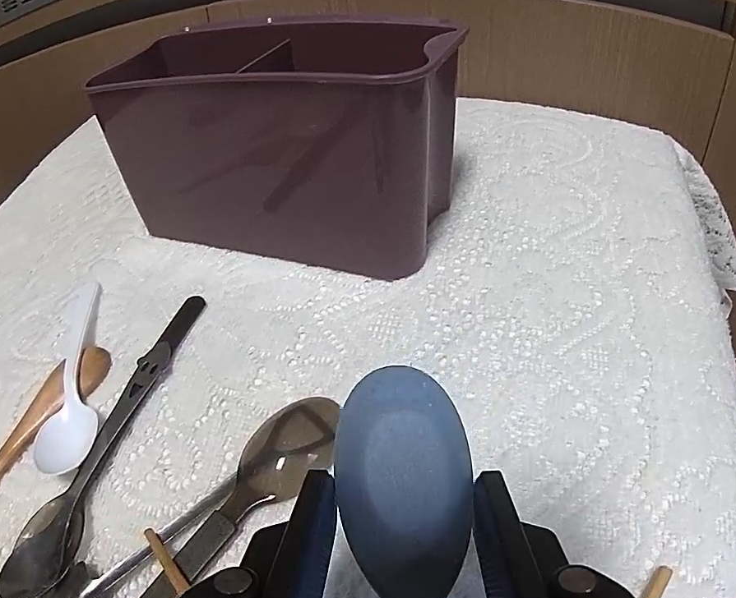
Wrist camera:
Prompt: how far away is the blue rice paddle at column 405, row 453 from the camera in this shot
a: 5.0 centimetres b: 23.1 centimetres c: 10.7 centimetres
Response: c: 10.7 centimetres

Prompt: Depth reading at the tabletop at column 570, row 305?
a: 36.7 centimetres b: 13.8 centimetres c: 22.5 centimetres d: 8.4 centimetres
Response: c: 22.5 centimetres

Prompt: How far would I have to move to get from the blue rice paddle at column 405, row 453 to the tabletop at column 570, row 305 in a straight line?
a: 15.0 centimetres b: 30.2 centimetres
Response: a: 15.0 centimetres

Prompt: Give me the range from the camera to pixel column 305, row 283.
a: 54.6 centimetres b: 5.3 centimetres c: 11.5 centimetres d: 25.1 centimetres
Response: d: 25.1 centimetres

